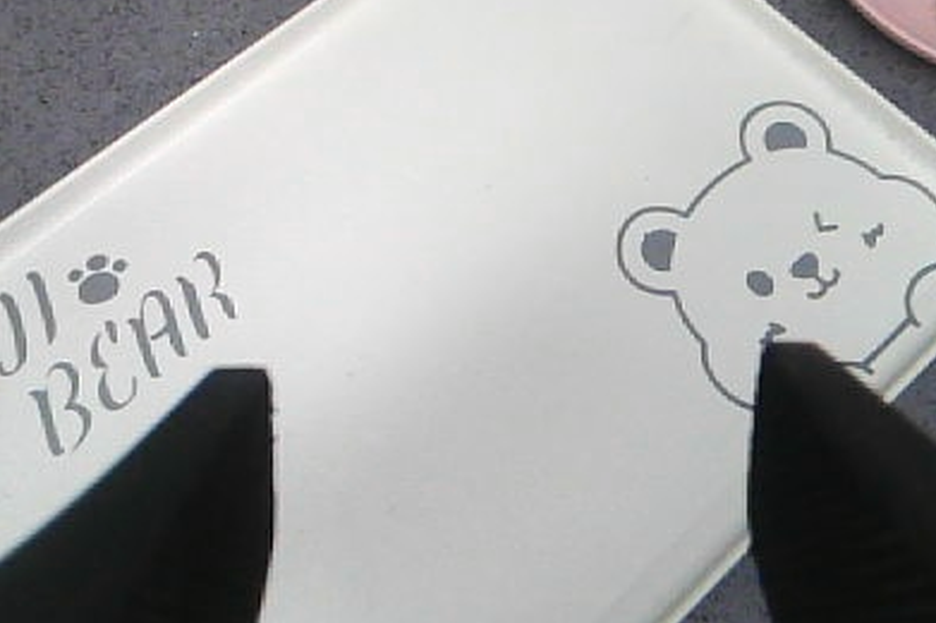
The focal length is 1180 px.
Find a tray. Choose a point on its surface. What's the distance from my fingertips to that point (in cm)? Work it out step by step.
Where the fingertips would meet: at (502, 433), depth ~ 12.0 cm
Tray: at (511, 202), depth ~ 44.6 cm
Ahead = object depth - fingertip depth = 44.6 - 12.0 = 32.6 cm
Right of the fingertips ~ 0.4 cm
Down from the fingertips ~ -0.5 cm
Straight-line distance = sqrt(ahead**2 + right**2 + down**2) = sqrt(32.6**2 + 0.4**2 + (-0.5)**2) = 32.6 cm
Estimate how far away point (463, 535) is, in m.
0.390
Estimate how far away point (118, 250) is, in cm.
43.9
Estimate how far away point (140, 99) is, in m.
0.473
